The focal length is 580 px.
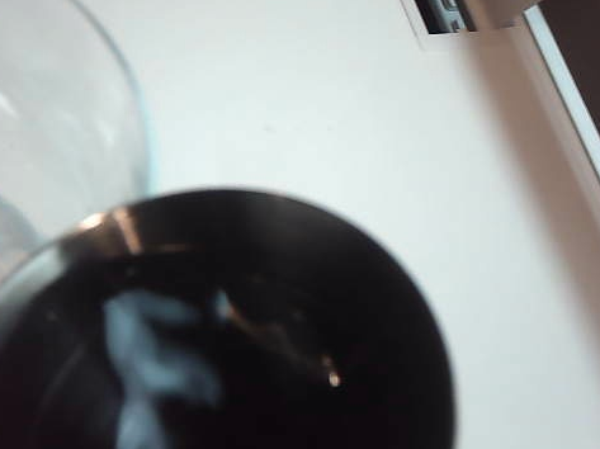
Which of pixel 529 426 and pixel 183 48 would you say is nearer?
pixel 183 48

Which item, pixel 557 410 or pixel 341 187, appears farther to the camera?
pixel 557 410

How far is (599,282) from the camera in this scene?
46.3cm

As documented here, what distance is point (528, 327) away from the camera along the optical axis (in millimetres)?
404

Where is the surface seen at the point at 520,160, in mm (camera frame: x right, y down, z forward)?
(177, -51, 459)

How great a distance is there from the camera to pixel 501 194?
1.422 ft

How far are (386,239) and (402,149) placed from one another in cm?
7.1

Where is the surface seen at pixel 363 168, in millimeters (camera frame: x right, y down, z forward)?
(41, -36, 370)

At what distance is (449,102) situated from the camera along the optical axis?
0.436 metres

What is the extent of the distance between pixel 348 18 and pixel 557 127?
0.221 m

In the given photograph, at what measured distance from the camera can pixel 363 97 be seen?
15.36 inches

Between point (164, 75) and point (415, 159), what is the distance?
17.8 centimetres

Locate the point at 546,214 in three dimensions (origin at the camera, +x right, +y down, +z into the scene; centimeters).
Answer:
(19.5, -0.8, 45.4)

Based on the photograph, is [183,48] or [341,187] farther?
[341,187]

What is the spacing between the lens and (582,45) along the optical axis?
47.5cm

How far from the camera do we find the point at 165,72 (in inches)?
12.51

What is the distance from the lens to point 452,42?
460 mm

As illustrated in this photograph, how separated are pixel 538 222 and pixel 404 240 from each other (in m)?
0.142

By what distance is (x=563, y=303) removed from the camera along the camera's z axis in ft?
1.417

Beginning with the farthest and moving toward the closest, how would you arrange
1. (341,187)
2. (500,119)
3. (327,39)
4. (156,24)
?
(500,119) → (327,39) → (341,187) → (156,24)

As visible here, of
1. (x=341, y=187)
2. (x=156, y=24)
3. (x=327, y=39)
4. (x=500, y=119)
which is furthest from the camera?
(x=500, y=119)

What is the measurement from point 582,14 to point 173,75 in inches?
13.73

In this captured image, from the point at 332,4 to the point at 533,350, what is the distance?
0.279 metres
